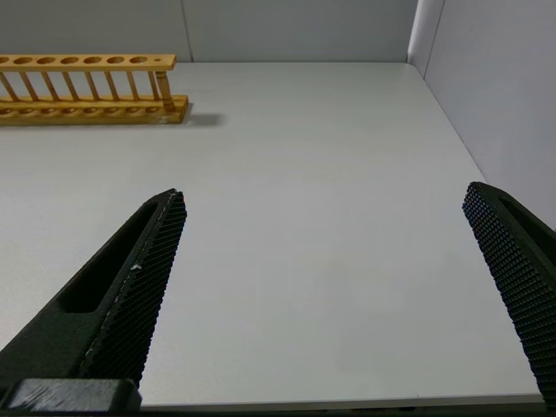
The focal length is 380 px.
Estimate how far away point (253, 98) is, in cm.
63.6
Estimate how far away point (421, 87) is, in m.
0.696
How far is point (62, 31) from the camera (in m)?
0.688
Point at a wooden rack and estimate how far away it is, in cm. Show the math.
Pixel: (96, 108)
Endpoints: (54, 55), (55, 124)
Apparent size = sqrt((55 - 54)^2 + (124 - 55)^2) = 69 px
Physical size: about 9.3 cm
Depth = focal length * physical size / apparent size = 380 * 9.3 / 69 = 51.2 cm
